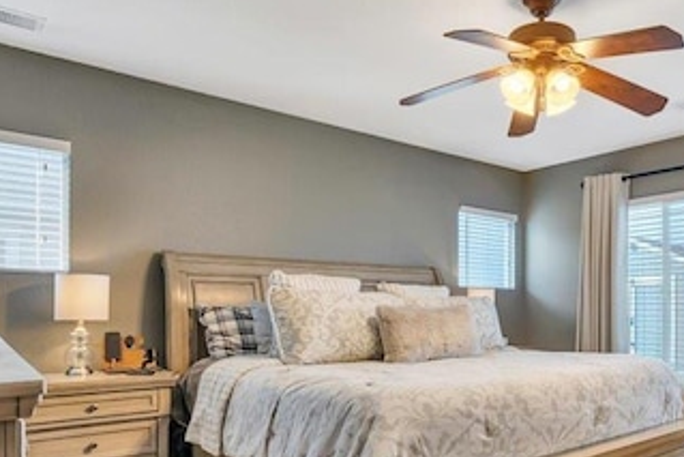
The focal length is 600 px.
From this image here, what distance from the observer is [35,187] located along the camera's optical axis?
388cm

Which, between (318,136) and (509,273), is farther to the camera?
(509,273)

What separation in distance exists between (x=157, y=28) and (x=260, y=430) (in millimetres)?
2092

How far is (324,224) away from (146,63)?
5.01 feet

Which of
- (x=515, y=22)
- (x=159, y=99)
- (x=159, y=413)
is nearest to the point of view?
(x=515, y=22)

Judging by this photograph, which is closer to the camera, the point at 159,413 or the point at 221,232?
the point at 159,413

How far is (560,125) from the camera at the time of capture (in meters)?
4.42

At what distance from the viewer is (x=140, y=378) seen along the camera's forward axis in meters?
3.46

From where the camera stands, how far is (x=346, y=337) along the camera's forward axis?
3.25 m

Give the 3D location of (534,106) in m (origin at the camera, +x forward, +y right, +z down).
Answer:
(2.71, 0.89, -0.56)

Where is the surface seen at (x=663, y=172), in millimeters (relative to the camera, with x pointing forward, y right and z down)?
(4544, 2625, -474)

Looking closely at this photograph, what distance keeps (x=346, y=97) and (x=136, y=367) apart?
2.12 m

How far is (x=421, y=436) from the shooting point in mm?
1956

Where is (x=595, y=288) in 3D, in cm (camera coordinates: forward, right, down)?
(485, 220, 51)

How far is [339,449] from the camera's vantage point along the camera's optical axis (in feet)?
6.62

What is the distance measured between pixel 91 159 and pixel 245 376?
1754 millimetres

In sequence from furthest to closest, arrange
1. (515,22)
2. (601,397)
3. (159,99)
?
(159,99)
(515,22)
(601,397)

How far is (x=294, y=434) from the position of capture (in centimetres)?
232

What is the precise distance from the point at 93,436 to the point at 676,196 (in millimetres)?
4305

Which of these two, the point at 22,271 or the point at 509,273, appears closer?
the point at 22,271

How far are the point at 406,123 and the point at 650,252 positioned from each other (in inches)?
90.0

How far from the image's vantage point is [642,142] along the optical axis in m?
4.71

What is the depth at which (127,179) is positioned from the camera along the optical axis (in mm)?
4070
